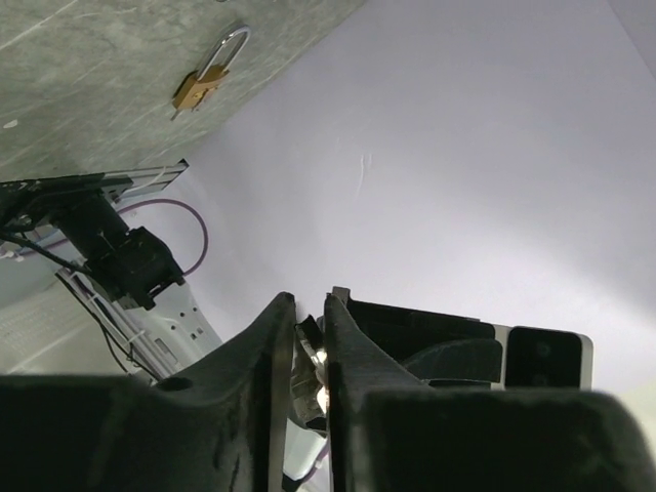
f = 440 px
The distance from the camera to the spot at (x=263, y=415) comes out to 8.8 centimetres.
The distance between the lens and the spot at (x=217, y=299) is 84.8 centimetres.
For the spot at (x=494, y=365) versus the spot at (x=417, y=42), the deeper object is the spot at (x=417, y=42).
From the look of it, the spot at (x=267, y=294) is 83.9 centimetres from the camera.
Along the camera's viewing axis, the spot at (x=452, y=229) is 79.4 centimetres out.
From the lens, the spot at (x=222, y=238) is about 82.2 centimetres away.
